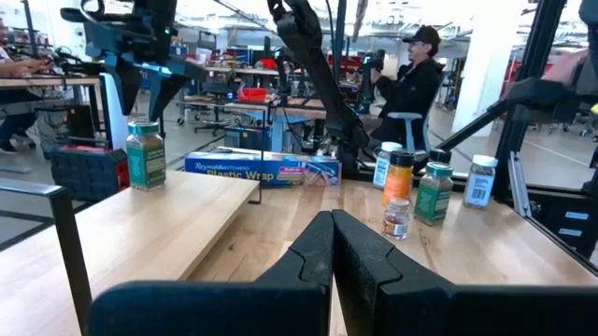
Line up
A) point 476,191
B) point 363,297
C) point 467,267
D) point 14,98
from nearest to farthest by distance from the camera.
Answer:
point 363,297
point 467,267
point 476,191
point 14,98

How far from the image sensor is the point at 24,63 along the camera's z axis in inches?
90.58

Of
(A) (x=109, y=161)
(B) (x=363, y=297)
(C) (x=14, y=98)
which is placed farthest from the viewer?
(C) (x=14, y=98)

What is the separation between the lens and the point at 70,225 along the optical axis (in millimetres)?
170

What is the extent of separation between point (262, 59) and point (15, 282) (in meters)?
3.839

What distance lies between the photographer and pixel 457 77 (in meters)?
3.947

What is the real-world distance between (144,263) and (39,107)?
3.601 m

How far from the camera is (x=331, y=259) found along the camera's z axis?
7.0 centimetres

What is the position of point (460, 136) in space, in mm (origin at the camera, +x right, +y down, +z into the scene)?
(369, -79, 697)

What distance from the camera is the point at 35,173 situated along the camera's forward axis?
2613 mm

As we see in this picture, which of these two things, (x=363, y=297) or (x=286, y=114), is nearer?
(x=363, y=297)

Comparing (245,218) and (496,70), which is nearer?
(245,218)

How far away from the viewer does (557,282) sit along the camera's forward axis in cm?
40.8

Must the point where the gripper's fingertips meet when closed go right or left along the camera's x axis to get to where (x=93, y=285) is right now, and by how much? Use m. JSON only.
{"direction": "left", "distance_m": 0.204}

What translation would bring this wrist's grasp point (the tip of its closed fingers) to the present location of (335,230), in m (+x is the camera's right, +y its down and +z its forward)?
(0.000, -0.002, -0.022)

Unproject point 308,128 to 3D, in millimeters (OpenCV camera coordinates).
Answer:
(67, -360, 2569)

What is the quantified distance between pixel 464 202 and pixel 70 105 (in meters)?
3.658

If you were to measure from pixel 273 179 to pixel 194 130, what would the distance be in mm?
3504

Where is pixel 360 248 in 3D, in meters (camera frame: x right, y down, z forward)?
(0.014, 0.019, 0.074)

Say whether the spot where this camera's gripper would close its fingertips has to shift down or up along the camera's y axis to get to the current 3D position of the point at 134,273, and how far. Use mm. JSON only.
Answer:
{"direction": "down", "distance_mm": 84}

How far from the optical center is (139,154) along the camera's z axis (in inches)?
18.63

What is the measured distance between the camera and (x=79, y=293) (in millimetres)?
189

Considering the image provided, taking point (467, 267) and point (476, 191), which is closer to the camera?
point (467, 267)

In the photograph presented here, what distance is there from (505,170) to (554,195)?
13.4 centimetres

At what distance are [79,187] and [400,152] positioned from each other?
2.528 meters

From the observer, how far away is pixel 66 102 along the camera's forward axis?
3.077m

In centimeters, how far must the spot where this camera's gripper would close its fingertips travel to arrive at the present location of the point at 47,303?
28.6
